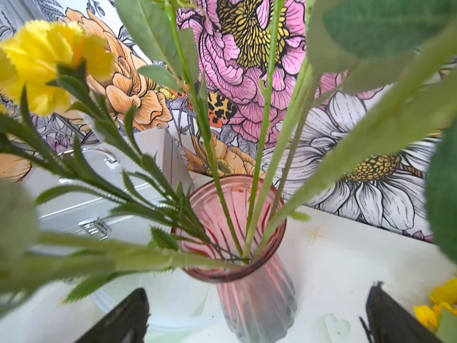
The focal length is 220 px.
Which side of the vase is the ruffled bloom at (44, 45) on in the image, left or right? left
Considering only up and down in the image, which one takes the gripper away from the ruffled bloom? down
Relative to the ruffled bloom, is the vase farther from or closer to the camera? farther
